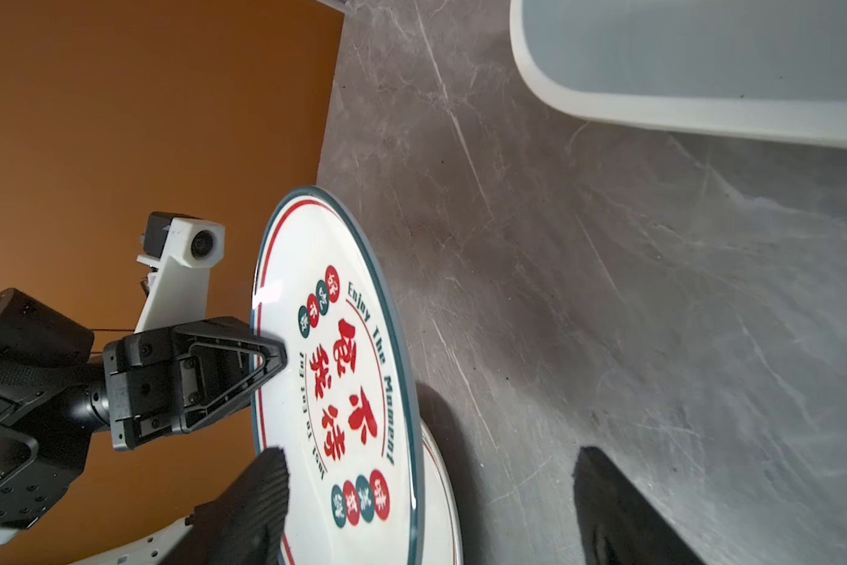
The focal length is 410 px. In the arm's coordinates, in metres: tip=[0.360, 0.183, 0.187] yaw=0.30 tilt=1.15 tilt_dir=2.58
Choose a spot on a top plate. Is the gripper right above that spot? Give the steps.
Top plate: pixel (334, 408)
Where the gripper would land: (734, 417)
Error right in the image ≈ -0.125 m
Error up in the image ≈ 0.003 m
Image right, in the arm's axes = (cos(yaw), sin(yaw)) = (cos(0.30), sin(0.30)) = (0.955, 0.296)
Image up, in the arm's axes = (-sin(yaw), cos(yaw)) = (-0.296, 0.955)
Move = error right * image right + error up * image up = -0.125 * (0.955, 0.296) + 0.003 * (-0.296, 0.955) = (-0.120, -0.034) m
Target = tip + move = (0.360, 0.183) + (-0.120, -0.034) = (0.240, 0.149) m
Distance to move = sqrt((-0.120)^2 + (-0.034)^2) = 0.125 m
Lined up (within 0.02 m)? 0.125 >= 0.02, so no
